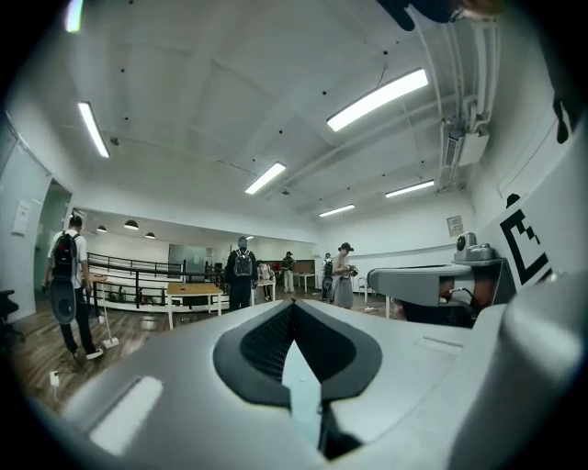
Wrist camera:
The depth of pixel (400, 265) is 12.5 feet.
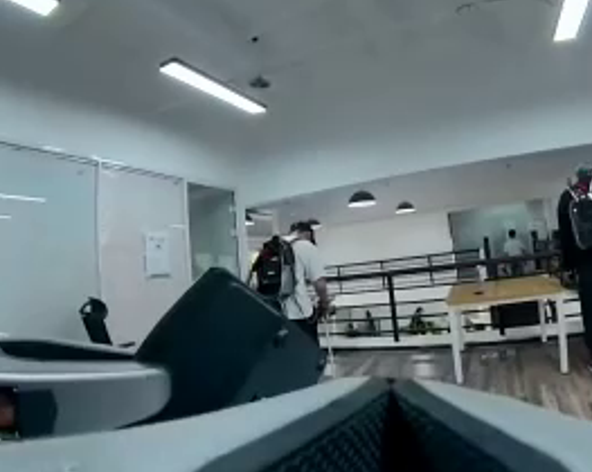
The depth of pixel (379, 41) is 11.1 feet.
